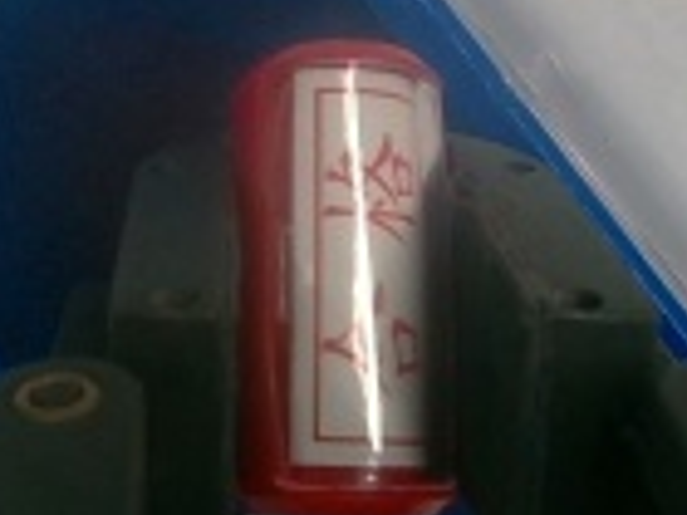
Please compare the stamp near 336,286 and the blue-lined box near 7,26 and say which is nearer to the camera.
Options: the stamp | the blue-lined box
the stamp
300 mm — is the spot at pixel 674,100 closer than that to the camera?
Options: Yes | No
Yes
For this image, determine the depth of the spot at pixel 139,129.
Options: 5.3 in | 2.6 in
5.3 in
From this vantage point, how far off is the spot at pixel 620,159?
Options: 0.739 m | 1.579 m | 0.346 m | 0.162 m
0.162 m
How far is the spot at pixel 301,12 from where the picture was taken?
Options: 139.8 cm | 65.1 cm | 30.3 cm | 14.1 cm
14.1 cm
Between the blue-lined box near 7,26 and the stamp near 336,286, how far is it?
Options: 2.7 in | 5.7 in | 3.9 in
2.7 in
